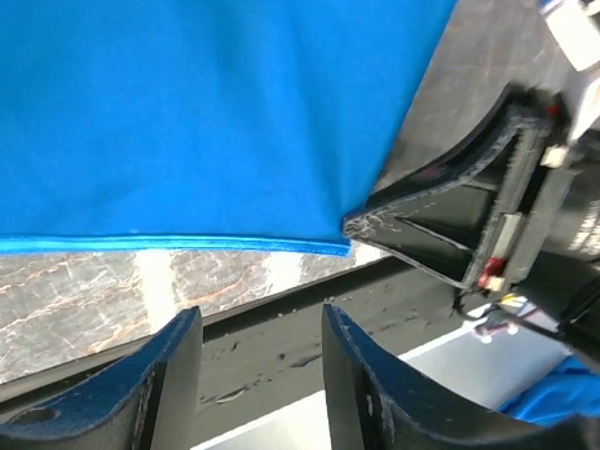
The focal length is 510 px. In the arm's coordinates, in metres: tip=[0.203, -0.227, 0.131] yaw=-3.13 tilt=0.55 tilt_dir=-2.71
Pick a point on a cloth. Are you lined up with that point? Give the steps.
Cloth: pixel (84, 96)
Going straight down, the gripper lands at: (134, 153)
Offset right in the image ≈ -0.016 m
Offset up in the image ≈ 0.030 m
Image right, in the arm's axes = (cos(yaw), sin(yaw)) = (cos(-3.13), sin(-3.13)) = (-1.000, -0.012)
Image up, in the arm's axes = (-sin(yaw), cos(yaw)) = (0.012, -1.000)
Move = offset right * image right + offset up * image up = -0.016 * (-1.000, -0.012) + 0.030 * (0.012, -1.000) = (0.016, -0.030) m
Goal = tip + move = (0.203, -0.227) + (0.016, -0.030) = (0.219, -0.257) m
Distance to move = sqrt(0.016^2 + (-0.030)^2) = 0.034 m
Lined up (within 0.02 m)? 0.034 >= 0.02, so no
